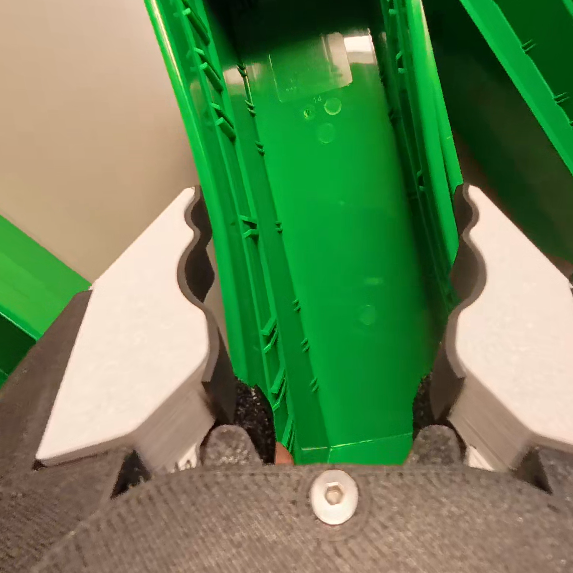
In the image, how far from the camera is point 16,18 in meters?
0.25

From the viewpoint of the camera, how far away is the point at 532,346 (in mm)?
72

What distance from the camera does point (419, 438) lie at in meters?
0.06

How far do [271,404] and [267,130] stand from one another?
5.26 inches

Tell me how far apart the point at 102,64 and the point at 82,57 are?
0.01 metres

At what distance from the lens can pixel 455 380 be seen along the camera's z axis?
7.0cm

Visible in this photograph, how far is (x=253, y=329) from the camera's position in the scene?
0.15 metres

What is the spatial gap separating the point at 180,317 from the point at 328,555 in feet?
0.16

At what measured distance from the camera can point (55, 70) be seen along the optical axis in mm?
261

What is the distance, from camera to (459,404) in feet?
0.23

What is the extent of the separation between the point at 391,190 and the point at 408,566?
17.6 cm

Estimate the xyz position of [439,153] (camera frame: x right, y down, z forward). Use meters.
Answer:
(0.051, -0.045, 0.124)

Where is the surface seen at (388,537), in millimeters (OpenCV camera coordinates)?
(12, 28, 51)

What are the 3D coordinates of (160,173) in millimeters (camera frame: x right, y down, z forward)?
(-84, -79, 276)

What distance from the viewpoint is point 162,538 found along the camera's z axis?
5.4 centimetres

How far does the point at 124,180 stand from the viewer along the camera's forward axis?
27.7 centimetres
